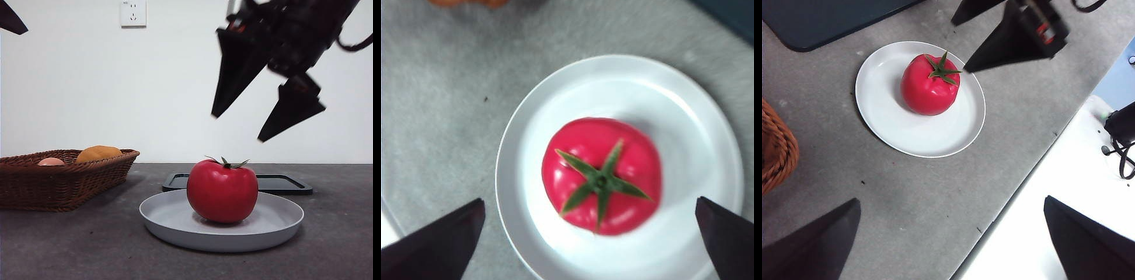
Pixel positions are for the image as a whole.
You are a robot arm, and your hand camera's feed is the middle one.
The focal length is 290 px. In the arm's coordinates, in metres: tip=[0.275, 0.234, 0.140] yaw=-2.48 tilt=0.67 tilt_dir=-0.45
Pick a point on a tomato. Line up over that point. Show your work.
Tomato: pixel (602, 175)
Where the gripper would land: (617, 205)
Gap right in the picture: about -0.006 m
Gap up in the picture: about 0.016 m
Picture right, in the arm's axes = (cos(yaw), sin(yaw)) = (cos(-2.48), sin(-2.48)) = (-0.789, -0.614)
Picture up, in the arm's axes = (-sin(yaw), cos(yaw)) = (0.614, -0.789)
Move = gap right * picture right + gap up * picture up = -0.006 * (-0.789, -0.614) + 0.016 * (0.614, -0.789) = (0.015, -0.009) m
Goal = tip + move = (0.275, 0.234) + (0.015, -0.009) = (0.290, 0.225) m
Distance to move = sqrt(0.015^2 + (-0.009)^2) = 0.017 m
Lined up before moving (within 0.02 m)? 0.017 < 0.02, so yes
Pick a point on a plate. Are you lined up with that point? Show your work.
Plate: pixel (512, 151)
Where the gripper would land: (617, 205)
Gap right in the picture: about -0.102 m
Gap up in the picture: about 0.043 m
Picture right, in the arm's axes = (cos(yaw), sin(yaw)) = (cos(-2.48), sin(-2.48)) = (-0.789, -0.614)
Picture up, in the arm's axes = (-sin(yaw), cos(yaw)) = (0.614, -0.789)
Move = gap right * picture right + gap up * picture up = -0.102 * (-0.789, -0.614) + 0.043 * (0.614, -0.789) = (0.107, 0.029) m
Goal = tip + move = (0.275, 0.234) + (0.107, 0.029) = (0.382, 0.263) m
Distance to move = sqrt(0.107^2 + 0.029^2) = 0.111 m
Lined up (within 0.02 m)? 0.111 >= 0.02, so no
